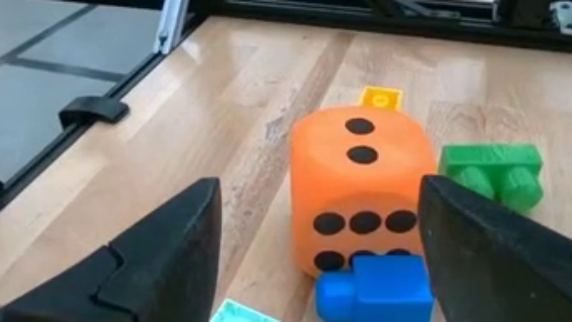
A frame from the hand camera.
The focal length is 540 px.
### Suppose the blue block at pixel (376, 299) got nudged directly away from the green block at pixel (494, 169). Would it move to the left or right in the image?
left

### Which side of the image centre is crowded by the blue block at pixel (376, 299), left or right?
right

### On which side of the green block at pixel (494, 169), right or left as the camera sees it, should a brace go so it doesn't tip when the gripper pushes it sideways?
right

